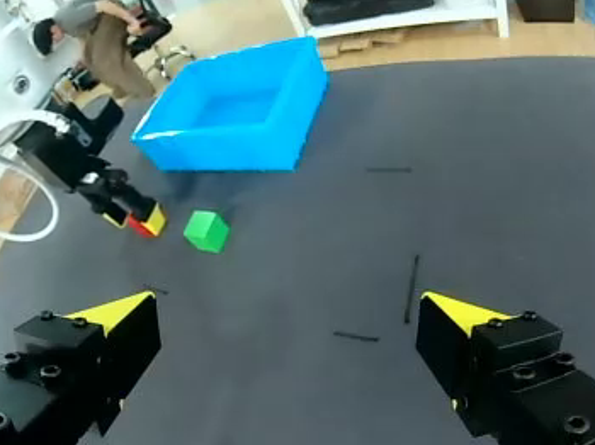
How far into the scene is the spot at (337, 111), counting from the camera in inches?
Its depth is about 16.5 inches.

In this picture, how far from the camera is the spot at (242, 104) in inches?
That's 19.9 inches.

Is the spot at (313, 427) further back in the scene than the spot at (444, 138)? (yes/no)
no

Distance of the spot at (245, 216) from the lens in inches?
The camera is 14.9 inches from the spot at (245, 216).

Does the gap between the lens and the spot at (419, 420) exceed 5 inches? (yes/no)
yes

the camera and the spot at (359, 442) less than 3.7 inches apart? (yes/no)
no

